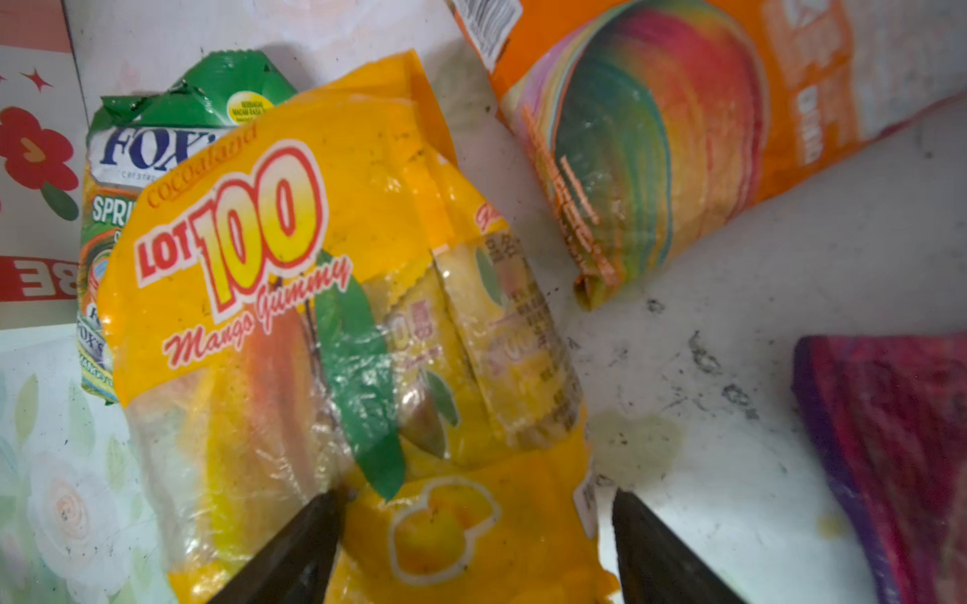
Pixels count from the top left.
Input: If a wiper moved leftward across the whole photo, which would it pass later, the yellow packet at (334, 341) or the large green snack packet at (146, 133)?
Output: The large green snack packet.
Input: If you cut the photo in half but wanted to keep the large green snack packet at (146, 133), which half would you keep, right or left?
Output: Left.
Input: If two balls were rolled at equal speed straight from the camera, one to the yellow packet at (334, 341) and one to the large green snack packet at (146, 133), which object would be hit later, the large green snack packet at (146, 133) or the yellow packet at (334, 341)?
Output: The large green snack packet.
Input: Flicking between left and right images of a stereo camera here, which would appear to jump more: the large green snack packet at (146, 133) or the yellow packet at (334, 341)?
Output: The yellow packet.
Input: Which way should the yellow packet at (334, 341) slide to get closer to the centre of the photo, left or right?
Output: Right.
